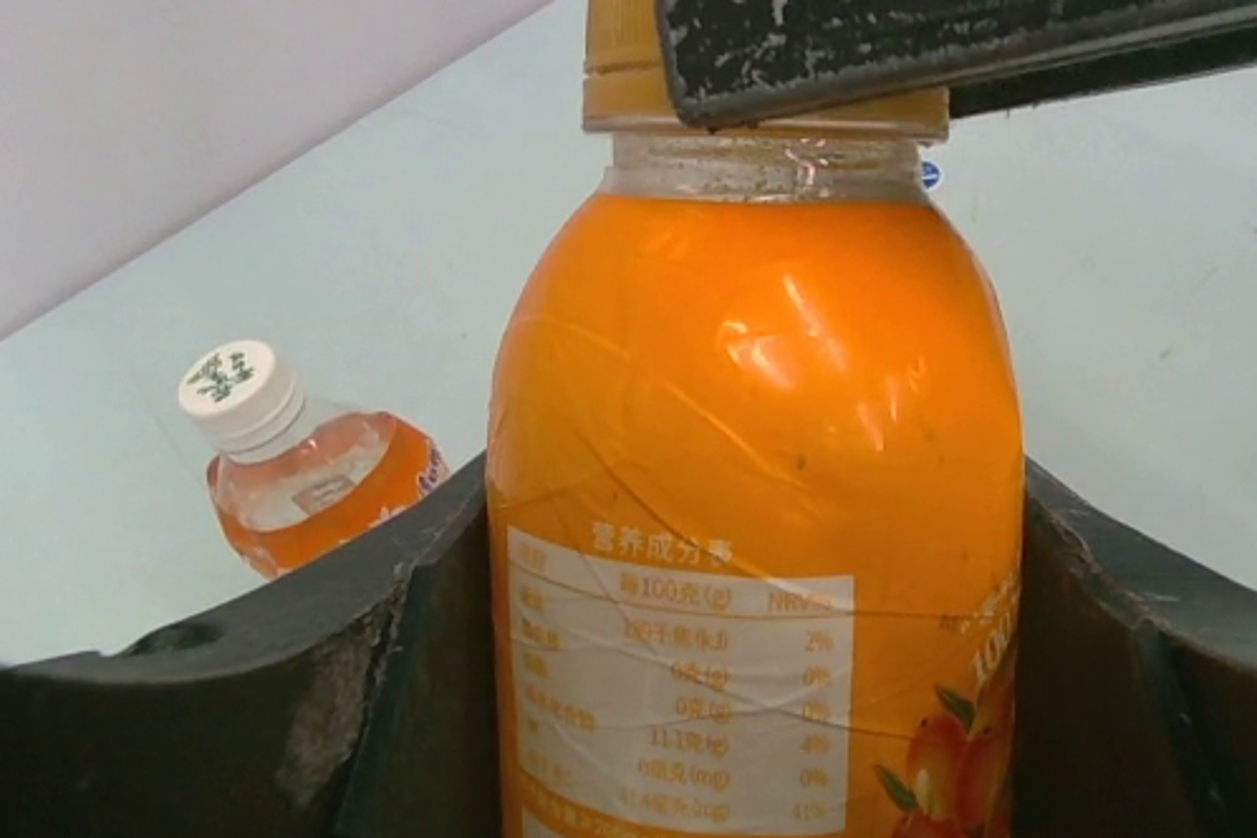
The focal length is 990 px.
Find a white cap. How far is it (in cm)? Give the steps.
Location: (241, 392)
Edges: (207, 356), (277, 435)
Size in the image = √((277 − 207)² + (435 − 356)²) = 106 px
True size ≈ 3.2 cm
Depth = focal length × true size ÷ size in the image = 990 × 3.2 ÷ 106 = 29.9 cm
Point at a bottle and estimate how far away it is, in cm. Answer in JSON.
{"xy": [755, 458], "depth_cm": 8.6}
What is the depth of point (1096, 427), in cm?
48.5
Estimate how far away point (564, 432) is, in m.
0.092
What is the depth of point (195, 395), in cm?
27.7
